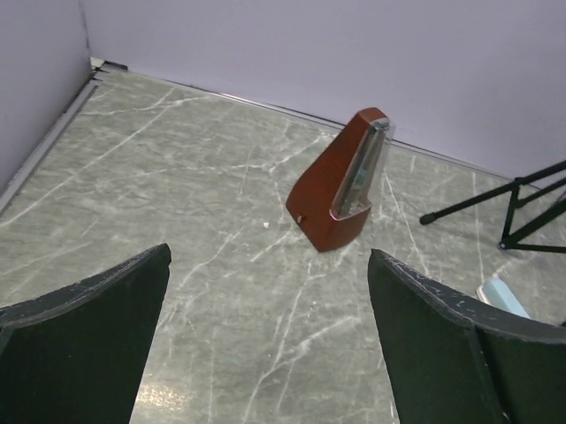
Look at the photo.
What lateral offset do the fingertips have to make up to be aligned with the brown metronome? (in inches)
2.7 in to the right
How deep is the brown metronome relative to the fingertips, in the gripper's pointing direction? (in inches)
9.1 in
